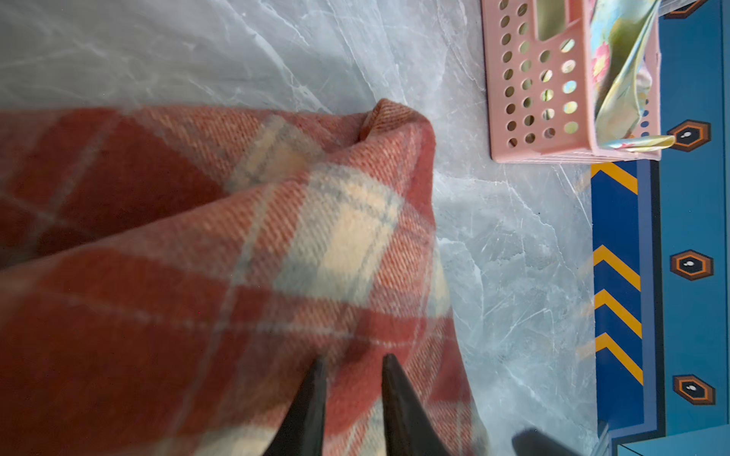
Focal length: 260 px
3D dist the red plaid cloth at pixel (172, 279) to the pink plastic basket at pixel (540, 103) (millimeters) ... 278
